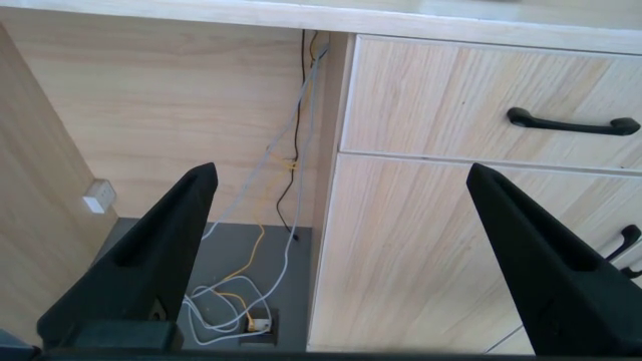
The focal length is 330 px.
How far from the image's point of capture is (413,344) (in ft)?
2.628

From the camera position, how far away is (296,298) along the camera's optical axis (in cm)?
111.9

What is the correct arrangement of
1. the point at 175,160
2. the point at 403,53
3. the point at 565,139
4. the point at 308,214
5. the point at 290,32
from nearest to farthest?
the point at 403,53, the point at 565,139, the point at 290,32, the point at 175,160, the point at 308,214

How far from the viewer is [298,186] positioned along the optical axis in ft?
3.677

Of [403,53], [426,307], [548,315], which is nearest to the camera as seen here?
[548,315]

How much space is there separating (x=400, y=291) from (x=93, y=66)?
2.908 ft

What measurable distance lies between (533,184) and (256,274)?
36.68 inches

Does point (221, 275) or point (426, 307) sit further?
point (221, 275)

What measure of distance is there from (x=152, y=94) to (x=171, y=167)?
264 mm

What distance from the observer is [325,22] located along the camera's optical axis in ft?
0.892

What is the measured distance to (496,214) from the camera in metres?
0.119

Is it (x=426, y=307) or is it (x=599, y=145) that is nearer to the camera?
(x=599, y=145)

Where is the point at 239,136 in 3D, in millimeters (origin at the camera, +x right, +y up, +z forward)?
(-226, 164, 991)

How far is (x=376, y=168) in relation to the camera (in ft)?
1.279

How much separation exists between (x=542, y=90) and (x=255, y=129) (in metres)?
0.764

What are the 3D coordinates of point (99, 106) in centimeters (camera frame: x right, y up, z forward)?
(-59.1, 23.9, 93.7)

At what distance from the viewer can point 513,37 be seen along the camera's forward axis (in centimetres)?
27.7

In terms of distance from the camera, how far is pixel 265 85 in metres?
0.865

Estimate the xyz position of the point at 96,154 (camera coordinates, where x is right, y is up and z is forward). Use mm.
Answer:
(-683, 123, 1070)

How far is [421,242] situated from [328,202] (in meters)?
0.156

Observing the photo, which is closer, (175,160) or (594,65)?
(594,65)

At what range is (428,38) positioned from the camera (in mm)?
281

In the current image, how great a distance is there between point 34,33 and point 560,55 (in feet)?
3.382
